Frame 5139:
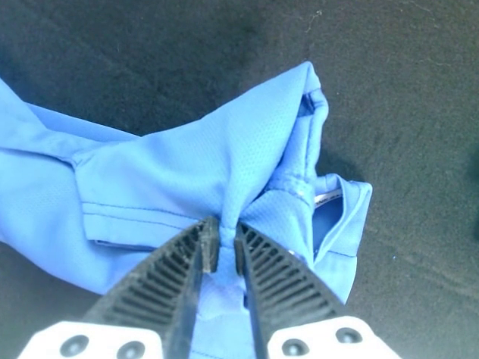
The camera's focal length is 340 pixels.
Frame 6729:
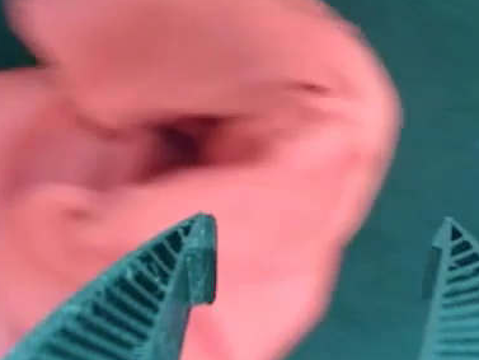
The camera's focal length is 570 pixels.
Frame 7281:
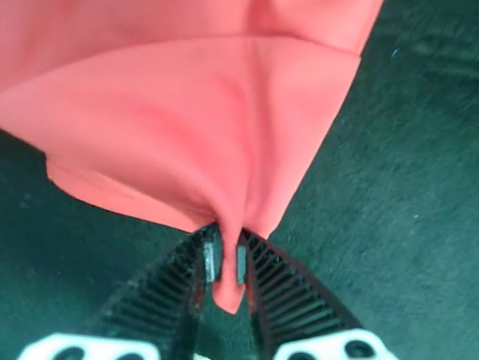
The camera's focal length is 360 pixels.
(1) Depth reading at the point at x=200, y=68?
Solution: Roughly 15.3 centimeters.
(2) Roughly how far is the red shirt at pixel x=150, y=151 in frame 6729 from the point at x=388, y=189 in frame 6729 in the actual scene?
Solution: Roughly 10.9 centimeters.
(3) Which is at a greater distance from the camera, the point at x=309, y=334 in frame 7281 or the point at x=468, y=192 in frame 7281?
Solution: The point at x=468, y=192 in frame 7281.
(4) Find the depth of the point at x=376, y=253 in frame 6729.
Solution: Roughly 25.8 centimeters.
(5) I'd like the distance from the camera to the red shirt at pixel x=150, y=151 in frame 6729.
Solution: Roughly 25.0 centimeters.
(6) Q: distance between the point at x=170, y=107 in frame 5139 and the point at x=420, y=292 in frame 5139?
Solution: Roughly 20.2 centimeters.
